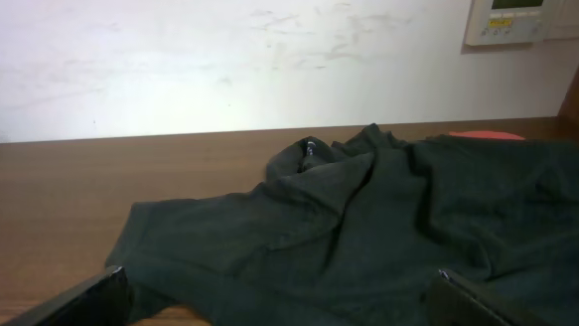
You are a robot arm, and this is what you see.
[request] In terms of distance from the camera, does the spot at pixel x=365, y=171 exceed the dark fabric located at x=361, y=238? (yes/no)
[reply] Yes.
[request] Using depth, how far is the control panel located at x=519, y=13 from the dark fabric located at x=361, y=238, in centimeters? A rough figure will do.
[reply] I get 48 cm.
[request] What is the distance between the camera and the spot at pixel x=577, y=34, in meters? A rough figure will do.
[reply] 0.57 m.
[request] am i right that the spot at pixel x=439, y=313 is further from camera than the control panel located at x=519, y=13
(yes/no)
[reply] No.
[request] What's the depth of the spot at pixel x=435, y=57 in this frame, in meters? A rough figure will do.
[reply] 0.58 m or so.
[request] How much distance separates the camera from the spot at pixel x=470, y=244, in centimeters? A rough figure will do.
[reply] That's 32 cm.
